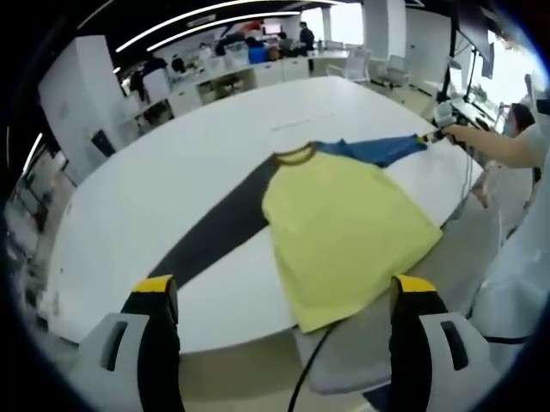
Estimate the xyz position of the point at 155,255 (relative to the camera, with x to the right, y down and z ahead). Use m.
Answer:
(-0.309, 0.134, 0.355)

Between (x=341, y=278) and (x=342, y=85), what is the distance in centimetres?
112.4

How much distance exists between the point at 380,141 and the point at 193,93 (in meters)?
2.283

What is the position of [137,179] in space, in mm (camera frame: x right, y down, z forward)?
(-597, -87, 573)

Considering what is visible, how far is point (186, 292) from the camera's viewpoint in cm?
29.7

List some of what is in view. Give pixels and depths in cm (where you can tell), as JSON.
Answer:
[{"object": "dark grey strip", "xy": [220, 227], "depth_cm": 38.6}, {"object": "white table", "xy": [171, 189], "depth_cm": 49.7}, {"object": "yellow shirt", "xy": [344, 227], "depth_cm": 34.6}, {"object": "grey chair", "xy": [344, 366]}]

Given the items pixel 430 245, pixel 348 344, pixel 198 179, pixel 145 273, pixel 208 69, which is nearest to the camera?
pixel 348 344

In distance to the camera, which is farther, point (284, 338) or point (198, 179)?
point (198, 179)

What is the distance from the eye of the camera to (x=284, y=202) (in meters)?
0.400

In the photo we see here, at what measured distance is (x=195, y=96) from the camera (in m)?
1.873

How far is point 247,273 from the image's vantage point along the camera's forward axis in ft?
1.044

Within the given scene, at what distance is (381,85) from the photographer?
3.052 meters

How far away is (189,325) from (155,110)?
4410mm

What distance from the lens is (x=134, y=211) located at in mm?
460

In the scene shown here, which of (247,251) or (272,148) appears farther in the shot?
(272,148)

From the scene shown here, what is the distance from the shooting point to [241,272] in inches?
12.58

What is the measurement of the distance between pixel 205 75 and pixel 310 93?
190.4cm

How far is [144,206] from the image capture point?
1.535ft
